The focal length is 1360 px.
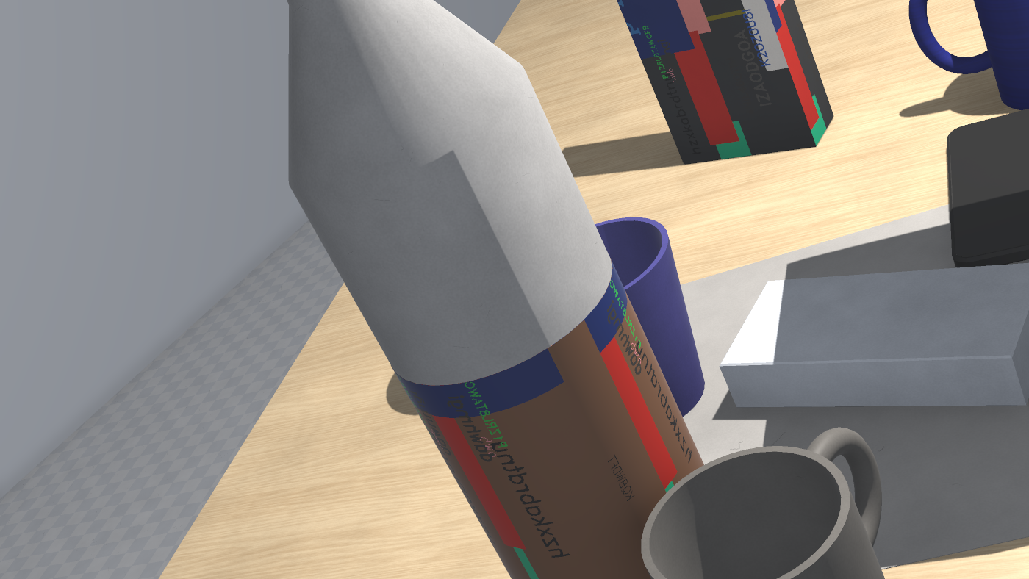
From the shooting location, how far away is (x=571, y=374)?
0.459 meters

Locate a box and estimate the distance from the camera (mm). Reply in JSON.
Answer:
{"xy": [886, 340], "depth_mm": 598}

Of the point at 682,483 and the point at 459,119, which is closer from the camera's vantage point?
the point at 459,119

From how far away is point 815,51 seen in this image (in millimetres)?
962

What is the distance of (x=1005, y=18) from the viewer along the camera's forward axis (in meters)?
0.742

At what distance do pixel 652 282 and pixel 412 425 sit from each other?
0.201 metres

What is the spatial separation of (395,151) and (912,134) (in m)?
0.474

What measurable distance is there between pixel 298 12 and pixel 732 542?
246 millimetres

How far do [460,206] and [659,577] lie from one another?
5.52 inches

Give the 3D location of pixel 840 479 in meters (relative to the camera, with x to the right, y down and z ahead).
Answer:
(0.109, 0.063, 0.454)

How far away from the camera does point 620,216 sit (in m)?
0.872

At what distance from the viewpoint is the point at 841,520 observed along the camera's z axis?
0.437m

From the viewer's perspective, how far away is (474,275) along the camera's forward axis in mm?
436

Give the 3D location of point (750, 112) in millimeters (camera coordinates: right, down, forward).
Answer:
(147, -110, 846)

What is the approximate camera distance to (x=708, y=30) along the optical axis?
82.4cm

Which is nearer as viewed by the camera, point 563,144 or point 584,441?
point 584,441

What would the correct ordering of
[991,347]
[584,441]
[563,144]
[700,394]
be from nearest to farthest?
1. [584,441]
2. [991,347]
3. [700,394]
4. [563,144]

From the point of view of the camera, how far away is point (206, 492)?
2.462 m
